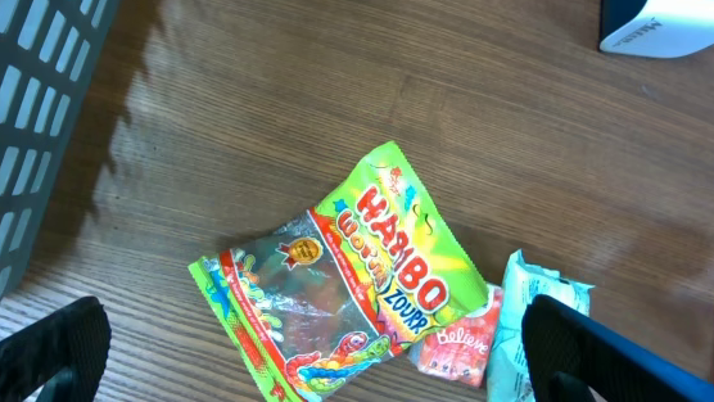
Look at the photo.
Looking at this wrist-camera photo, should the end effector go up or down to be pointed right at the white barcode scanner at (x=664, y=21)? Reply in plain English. I'd say up.
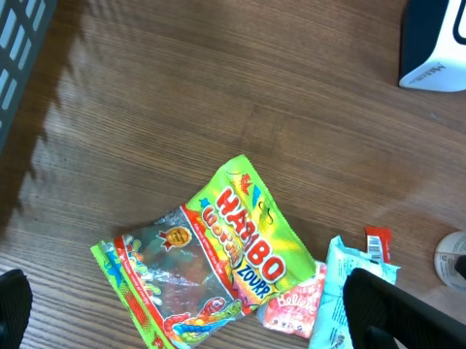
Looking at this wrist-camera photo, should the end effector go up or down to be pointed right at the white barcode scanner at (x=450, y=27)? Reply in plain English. I'd say up.
